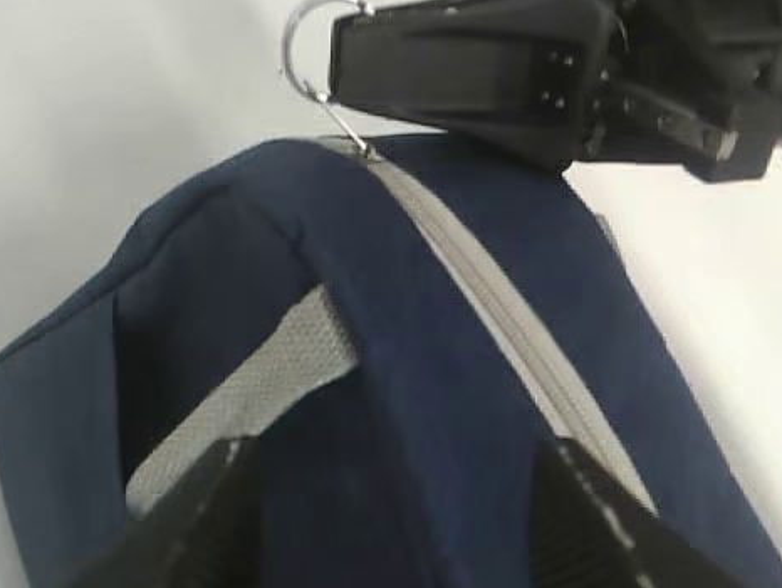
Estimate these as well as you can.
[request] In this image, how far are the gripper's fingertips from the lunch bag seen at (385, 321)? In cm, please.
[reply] 5.9 centimetres.
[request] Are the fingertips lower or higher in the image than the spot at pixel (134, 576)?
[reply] Higher.
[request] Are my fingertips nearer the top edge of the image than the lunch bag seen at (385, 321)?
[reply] No.
